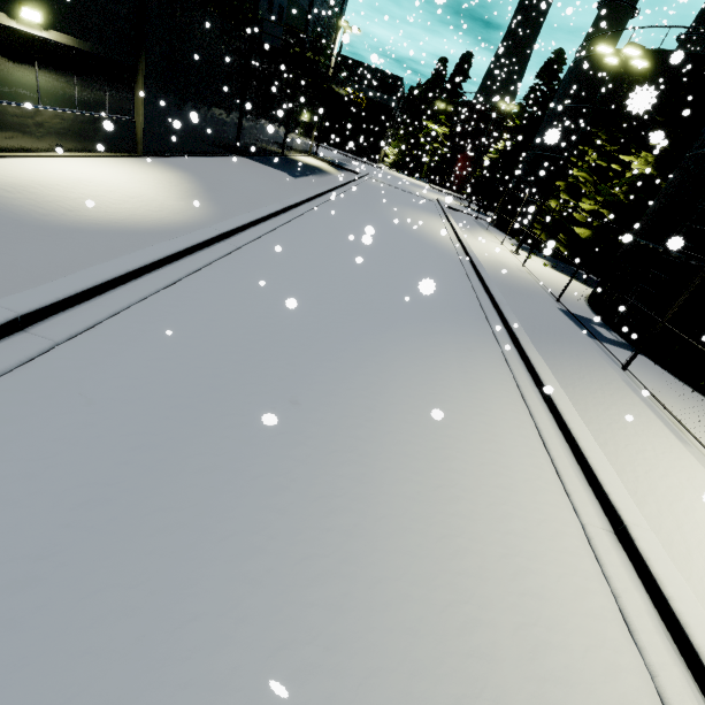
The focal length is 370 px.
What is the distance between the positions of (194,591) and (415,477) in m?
2.46

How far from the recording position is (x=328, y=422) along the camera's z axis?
4.58 m

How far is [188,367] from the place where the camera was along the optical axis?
15.2ft

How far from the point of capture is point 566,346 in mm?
10280

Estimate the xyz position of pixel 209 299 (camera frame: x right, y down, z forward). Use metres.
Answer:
(-2.40, -0.89, 6.25)

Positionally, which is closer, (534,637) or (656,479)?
(534,637)

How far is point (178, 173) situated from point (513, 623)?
1464 cm

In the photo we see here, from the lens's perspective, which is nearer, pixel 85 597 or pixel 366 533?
pixel 85 597

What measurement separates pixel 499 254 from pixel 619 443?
1546 centimetres

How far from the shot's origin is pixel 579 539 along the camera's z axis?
13.8 feet

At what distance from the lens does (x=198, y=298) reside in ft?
20.2

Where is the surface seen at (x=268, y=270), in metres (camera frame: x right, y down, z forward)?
(-1.84, -1.79, 8.12)

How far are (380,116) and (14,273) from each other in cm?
5757

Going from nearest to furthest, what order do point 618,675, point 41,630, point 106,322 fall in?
point 41,630 < point 618,675 < point 106,322

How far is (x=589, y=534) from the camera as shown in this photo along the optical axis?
4247mm

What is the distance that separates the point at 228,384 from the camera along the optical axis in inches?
181

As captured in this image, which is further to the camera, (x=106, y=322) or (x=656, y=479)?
(x=656, y=479)

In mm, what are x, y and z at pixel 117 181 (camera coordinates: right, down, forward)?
(-6198, -4533, 9848)

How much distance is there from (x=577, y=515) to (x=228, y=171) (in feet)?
54.5

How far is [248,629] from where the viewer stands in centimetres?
255

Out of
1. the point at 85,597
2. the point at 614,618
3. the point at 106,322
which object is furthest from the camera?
the point at 106,322

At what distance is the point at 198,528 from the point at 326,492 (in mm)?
1200

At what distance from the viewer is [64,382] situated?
12.7 ft
